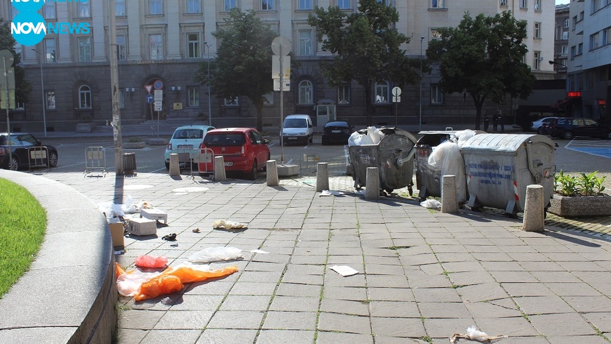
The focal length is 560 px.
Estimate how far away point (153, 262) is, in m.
6.391
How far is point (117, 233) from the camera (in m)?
7.152
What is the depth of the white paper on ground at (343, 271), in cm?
631.6
